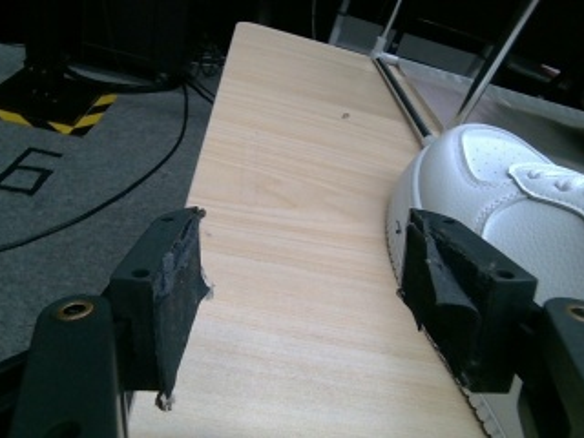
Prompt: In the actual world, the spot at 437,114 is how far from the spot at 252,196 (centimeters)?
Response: 26

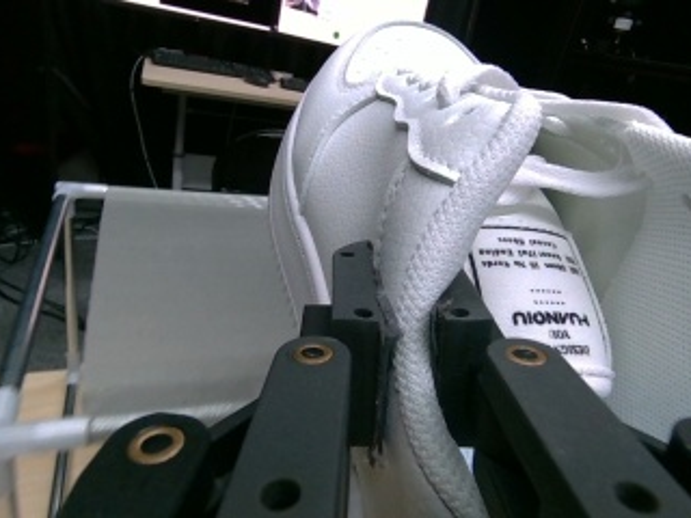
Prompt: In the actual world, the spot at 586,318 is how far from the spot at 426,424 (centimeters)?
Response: 5

